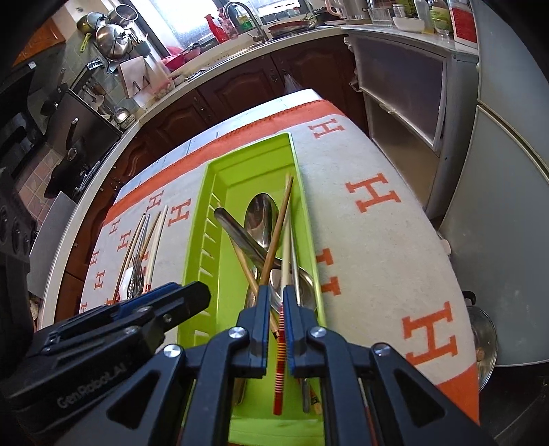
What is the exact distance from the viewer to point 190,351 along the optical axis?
0.07 meters

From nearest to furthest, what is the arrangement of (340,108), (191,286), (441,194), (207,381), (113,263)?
(207,381), (191,286), (113,263), (441,194), (340,108)

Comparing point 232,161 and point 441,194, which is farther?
point 441,194

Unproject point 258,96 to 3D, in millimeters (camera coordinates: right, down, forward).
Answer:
(-79, -655, 825)

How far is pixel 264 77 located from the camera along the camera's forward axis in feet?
2.45

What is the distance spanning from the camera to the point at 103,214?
55.6 centimetres

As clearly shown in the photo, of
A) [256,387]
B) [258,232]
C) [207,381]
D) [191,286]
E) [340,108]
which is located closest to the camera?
[207,381]

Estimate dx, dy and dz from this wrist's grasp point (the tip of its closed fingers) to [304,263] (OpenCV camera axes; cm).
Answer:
(2.5, -1.2, 5.8)

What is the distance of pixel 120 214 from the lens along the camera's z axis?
43.4cm

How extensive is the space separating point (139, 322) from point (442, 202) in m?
0.84

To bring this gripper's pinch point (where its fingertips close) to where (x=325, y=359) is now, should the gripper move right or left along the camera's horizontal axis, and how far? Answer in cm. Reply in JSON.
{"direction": "right", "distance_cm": 1.7}

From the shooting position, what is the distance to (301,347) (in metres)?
0.07

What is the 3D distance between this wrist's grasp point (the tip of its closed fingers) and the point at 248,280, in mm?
61

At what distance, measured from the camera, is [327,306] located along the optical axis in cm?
16.2

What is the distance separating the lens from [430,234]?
0.510 feet

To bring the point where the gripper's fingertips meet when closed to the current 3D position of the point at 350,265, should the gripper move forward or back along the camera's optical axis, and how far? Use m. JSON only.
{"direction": "forward", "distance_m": 0.043}

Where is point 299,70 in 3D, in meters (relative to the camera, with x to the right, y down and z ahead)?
(0.110, -0.754, 0.725)

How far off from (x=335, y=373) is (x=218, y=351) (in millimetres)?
42

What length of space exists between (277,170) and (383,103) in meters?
0.68

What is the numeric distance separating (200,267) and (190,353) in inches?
5.21

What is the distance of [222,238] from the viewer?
0.24 m

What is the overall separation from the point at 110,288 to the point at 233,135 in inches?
15.35

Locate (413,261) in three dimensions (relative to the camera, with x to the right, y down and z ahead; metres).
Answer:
(0.118, 0.021, 0.150)

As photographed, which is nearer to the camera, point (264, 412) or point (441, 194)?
point (264, 412)

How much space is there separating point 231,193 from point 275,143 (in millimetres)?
92

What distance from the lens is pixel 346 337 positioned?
143mm

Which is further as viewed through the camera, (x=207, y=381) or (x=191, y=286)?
(x=191, y=286)
